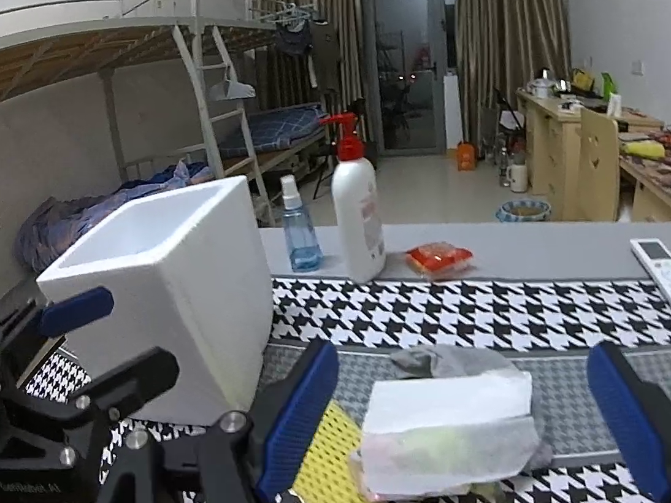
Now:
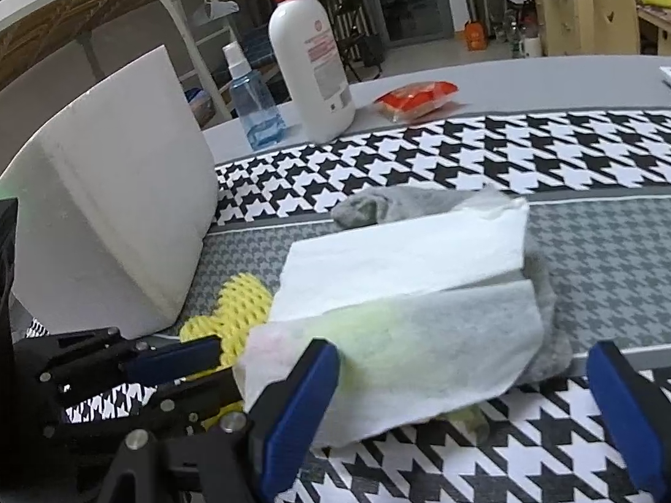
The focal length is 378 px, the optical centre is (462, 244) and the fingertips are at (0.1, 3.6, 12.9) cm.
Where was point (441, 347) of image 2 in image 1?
[484, 450]
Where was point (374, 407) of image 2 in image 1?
[442, 482]
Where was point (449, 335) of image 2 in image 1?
[489, 444]
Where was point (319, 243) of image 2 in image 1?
[398, 385]
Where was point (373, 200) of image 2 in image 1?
[428, 354]
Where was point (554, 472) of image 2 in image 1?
out of view
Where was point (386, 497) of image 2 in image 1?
out of view
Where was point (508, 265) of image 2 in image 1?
[522, 412]
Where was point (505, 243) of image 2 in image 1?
[521, 401]
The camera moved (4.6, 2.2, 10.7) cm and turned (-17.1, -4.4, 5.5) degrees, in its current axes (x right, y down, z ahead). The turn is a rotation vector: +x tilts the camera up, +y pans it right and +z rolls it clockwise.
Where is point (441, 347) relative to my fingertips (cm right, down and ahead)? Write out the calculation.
In image 1: (484, 450)
Lens distortion: too large to triangulate
Depth by eye ≈ 12.0 cm
Right of the camera = (x - centre x) * depth / focal length = (441 - 462) * 12.0 / 378 = -0.7 cm
Down from the camera = (y - centre y) * depth / focal length = (347 - 244) * 12.0 / 378 = 3.3 cm
From the fingertips = (right, down, depth) - fingertips = (-0.7, 3.3, 12.0) - (0.1, 3.6, 12.9) = (-0.8, -0.3, -0.9) cm
Between the fingers? yes
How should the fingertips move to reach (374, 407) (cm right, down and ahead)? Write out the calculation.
In image 1: (442, 482)
Lens distortion: too large to triangulate
Depth by eye ≈ 11.6 cm
Right of the camera ≈ -2.9 cm
Down from the camera ≈ 5.5 cm
From the fingertips = (right, down, depth) - fingertips = (-2.9, 5.5, 11.6) - (0.1, 3.6, 12.9) = (-3.0, 1.9, -1.3) cm
Between the fingers? maybe
